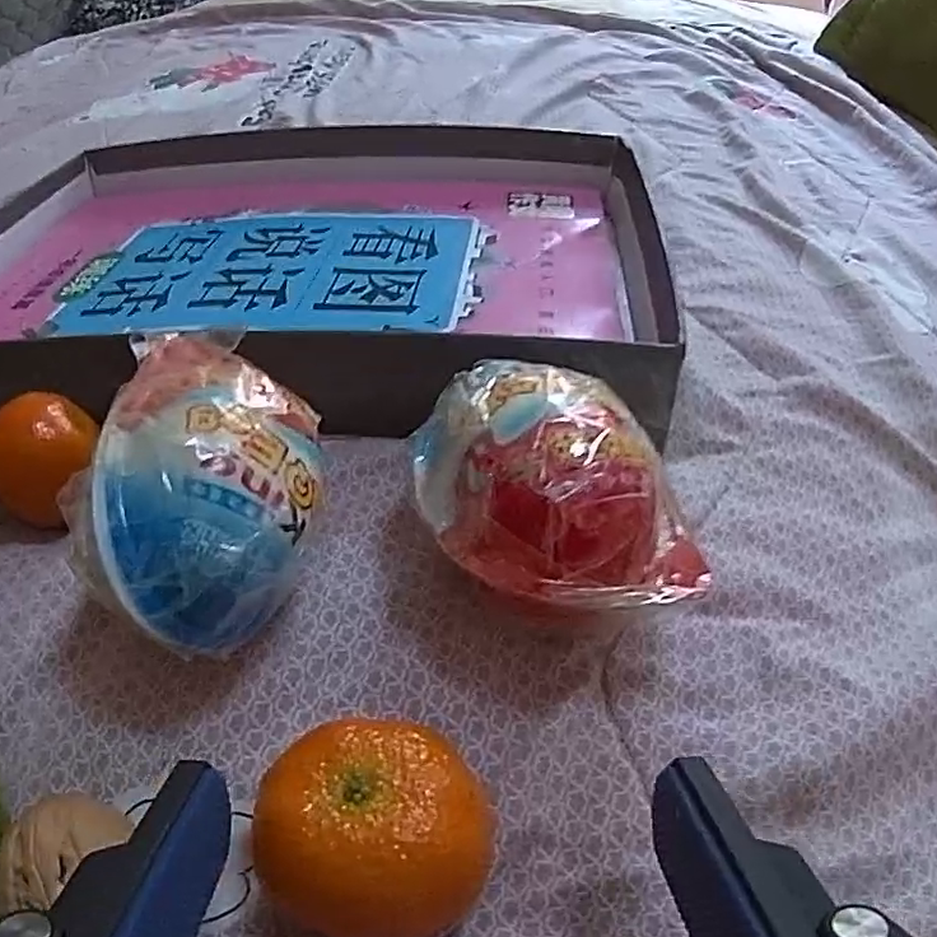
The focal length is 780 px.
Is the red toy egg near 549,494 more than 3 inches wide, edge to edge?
No
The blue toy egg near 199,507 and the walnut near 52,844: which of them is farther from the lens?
The blue toy egg
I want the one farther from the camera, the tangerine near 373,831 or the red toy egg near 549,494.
The red toy egg
